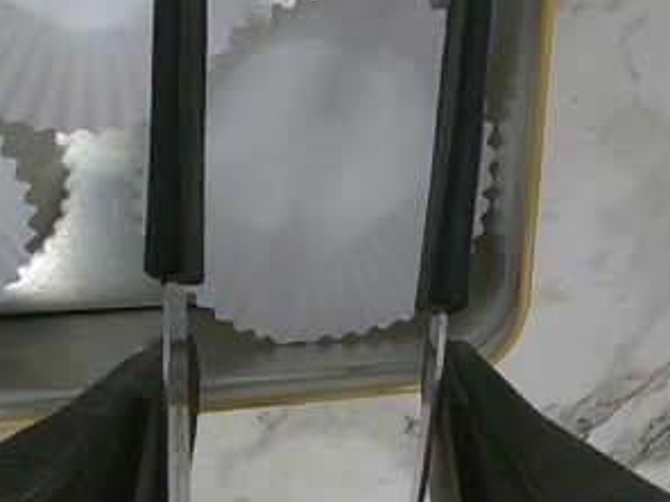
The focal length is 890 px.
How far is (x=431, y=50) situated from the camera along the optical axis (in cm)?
20.9

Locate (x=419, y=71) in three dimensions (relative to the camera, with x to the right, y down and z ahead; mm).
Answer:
(20, -43, 210)

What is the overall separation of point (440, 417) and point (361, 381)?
0.053 m

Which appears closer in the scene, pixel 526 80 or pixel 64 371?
pixel 526 80

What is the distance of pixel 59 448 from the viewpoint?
3.75 inches

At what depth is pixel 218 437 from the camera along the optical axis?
9.73 inches

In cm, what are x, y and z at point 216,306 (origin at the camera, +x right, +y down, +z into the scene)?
(-2.6, 1.2, 19.8)

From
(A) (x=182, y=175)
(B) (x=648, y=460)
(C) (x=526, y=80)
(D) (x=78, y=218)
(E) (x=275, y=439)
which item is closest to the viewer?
(A) (x=182, y=175)

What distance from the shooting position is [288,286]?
0.210m

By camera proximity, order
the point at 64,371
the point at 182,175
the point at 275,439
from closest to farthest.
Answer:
the point at 182,175, the point at 64,371, the point at 275,439

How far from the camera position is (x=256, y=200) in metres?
0.215

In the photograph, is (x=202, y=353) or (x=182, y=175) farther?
(x=202, y=353)

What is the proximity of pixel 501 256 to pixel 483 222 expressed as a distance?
1.1 centimetres

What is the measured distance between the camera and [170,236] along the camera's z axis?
0.120 m

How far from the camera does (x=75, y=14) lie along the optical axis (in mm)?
196

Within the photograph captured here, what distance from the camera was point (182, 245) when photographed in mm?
120

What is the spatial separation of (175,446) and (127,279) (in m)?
0.097

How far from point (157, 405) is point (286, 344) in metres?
0.084

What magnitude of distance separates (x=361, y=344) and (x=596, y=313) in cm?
8.3

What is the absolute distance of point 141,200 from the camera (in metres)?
0.218

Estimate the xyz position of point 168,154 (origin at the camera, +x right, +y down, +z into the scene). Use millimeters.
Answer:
(-22, -13, 120)

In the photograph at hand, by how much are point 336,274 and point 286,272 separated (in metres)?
0.012

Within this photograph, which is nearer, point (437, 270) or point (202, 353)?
point (437, 270)
